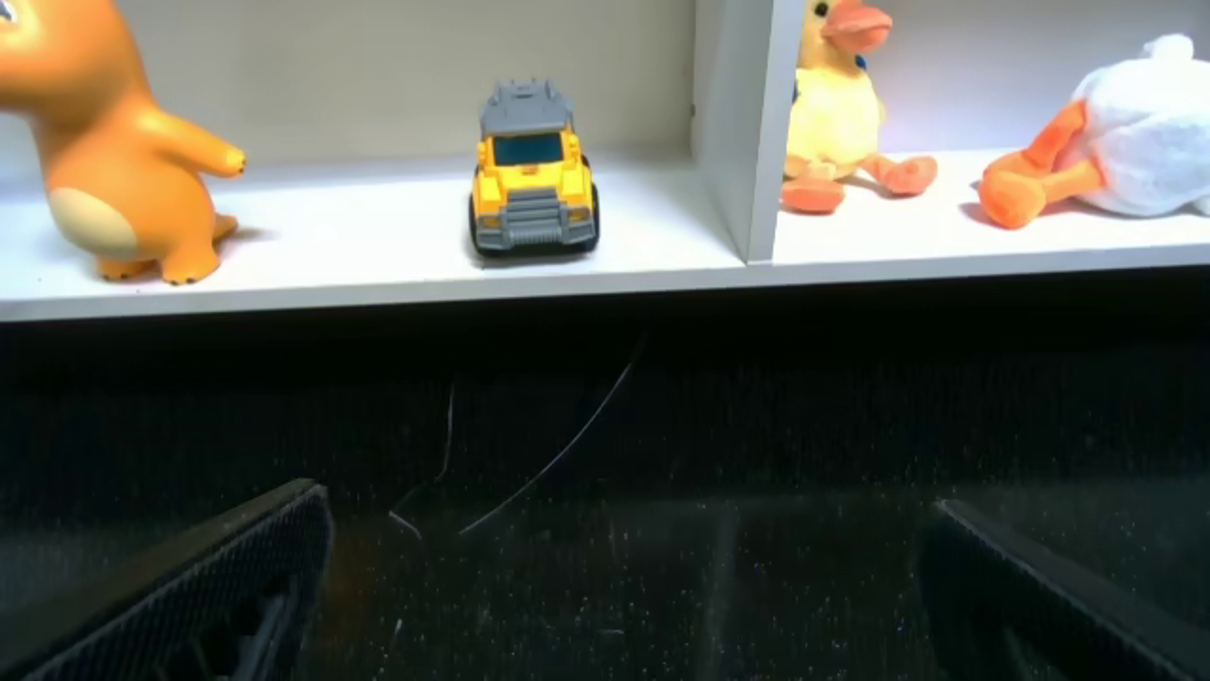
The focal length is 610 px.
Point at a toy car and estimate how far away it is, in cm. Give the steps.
Location: (535, 207)
Opposite edges: (477, 171), (589, 164)
Apparent span = √((589 − 477)² + (171 − 164)²) = 112 px
True span ≈ 5.2 cm
Distance from the camera = focal length × true span / apparent span = 610 × 5.2 / 112 = 28.3 cm
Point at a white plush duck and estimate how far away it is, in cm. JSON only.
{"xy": [1120, 154], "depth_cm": 29.8}
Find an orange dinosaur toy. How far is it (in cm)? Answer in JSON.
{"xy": [123, 154], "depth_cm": 26.3}
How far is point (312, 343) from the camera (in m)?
0.42
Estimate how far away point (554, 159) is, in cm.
28.0
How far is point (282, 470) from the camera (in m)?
0.33
